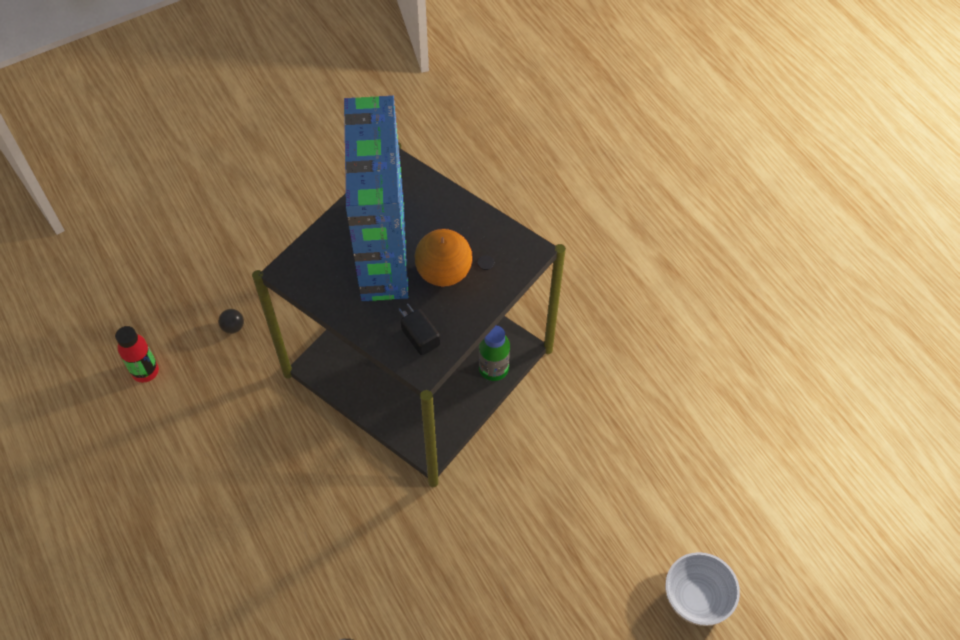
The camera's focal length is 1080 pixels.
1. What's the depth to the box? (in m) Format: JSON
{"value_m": 1.24}
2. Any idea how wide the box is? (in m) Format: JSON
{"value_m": 0.06}
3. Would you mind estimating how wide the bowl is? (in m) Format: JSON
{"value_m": 0.10}
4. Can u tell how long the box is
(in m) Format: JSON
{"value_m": 0.26}
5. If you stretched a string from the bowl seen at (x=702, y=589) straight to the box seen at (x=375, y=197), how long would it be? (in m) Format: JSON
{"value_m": 0.71}
